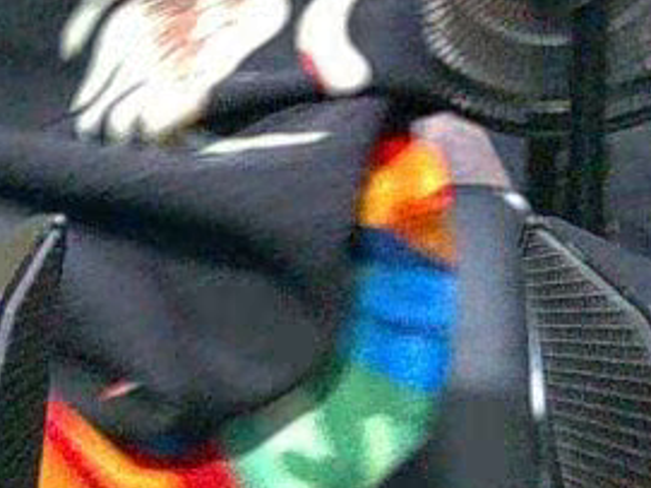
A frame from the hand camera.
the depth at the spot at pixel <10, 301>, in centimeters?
Estimated at 9cm.
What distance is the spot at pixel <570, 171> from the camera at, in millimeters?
It's 558mm away.
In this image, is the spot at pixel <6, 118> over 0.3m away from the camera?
No.
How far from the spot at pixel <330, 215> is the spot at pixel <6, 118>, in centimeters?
Close to 8cm.
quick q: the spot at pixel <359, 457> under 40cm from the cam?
Yes.
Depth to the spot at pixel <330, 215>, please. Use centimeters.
It's 21cm away.
